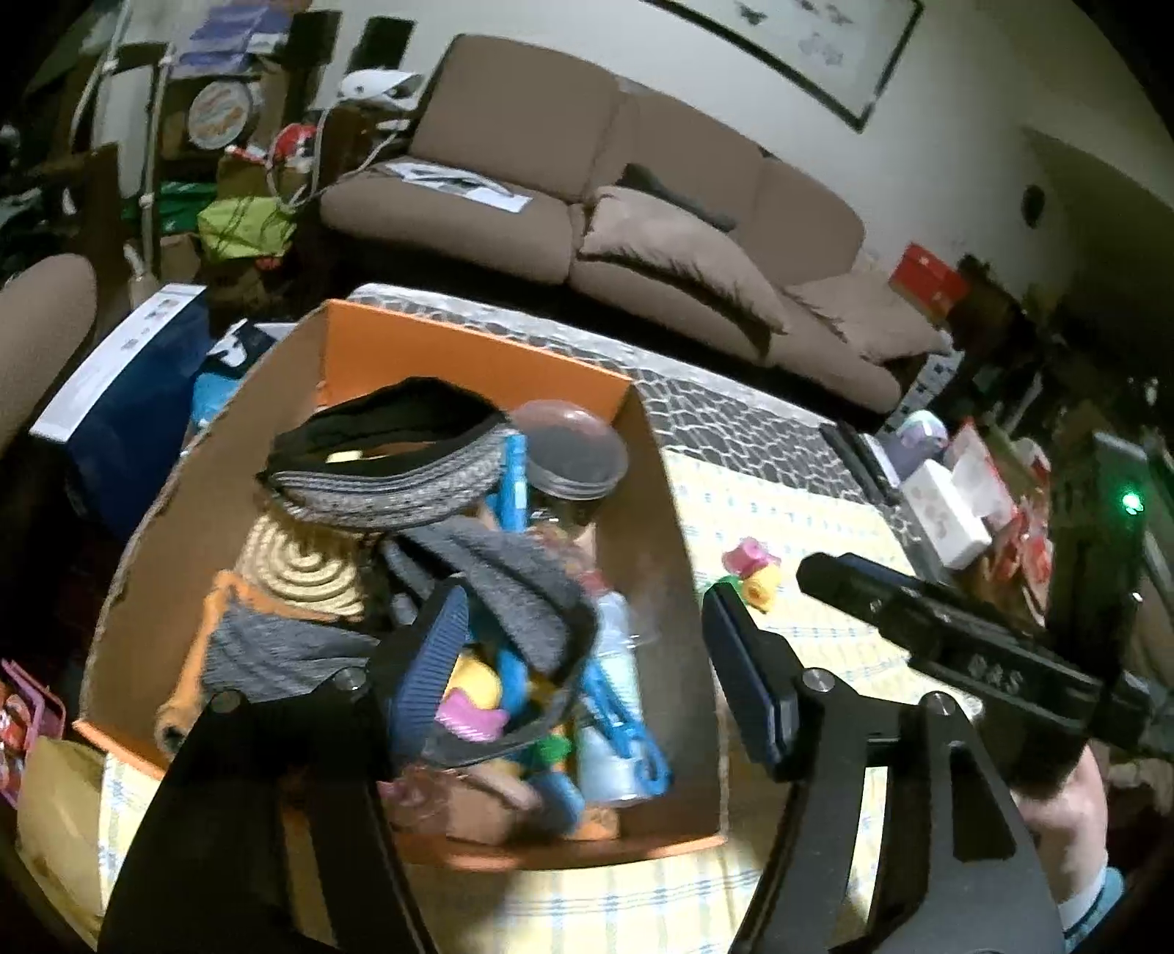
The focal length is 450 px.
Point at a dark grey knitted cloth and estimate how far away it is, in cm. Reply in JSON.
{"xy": [532, 597], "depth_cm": 20.7}
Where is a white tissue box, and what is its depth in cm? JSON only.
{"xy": [955, 534], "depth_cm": 50.3}
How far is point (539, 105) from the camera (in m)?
1.100
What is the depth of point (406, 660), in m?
0.083
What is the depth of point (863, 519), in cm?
52.5
